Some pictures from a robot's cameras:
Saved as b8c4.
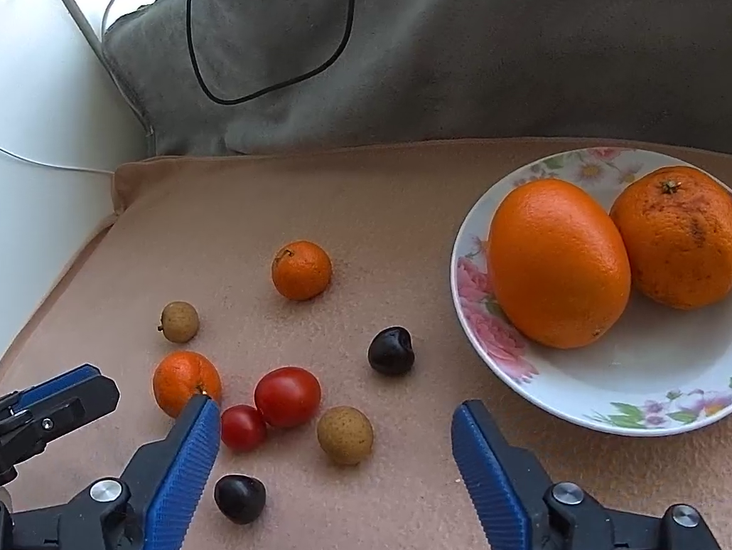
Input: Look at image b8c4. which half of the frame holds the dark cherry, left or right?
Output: left
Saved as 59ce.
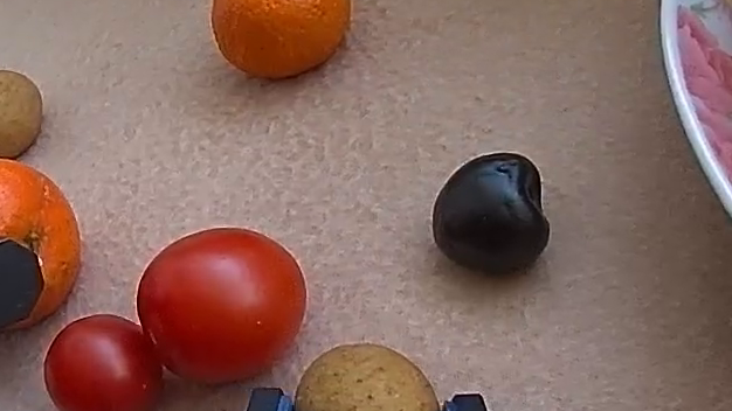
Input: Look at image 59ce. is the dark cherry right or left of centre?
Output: right
